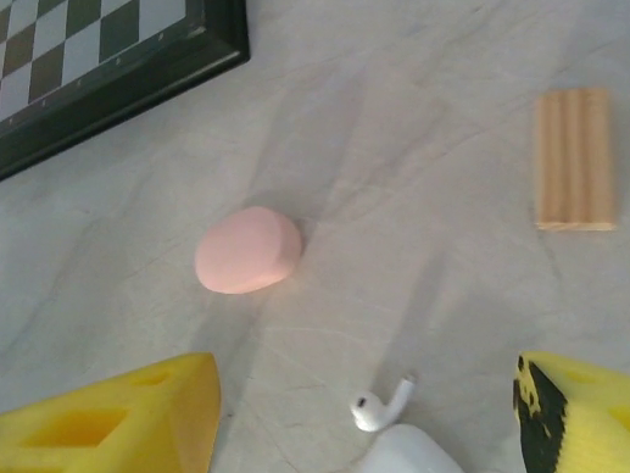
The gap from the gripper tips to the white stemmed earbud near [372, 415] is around 13 centimeters.
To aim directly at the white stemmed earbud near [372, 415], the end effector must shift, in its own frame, down.
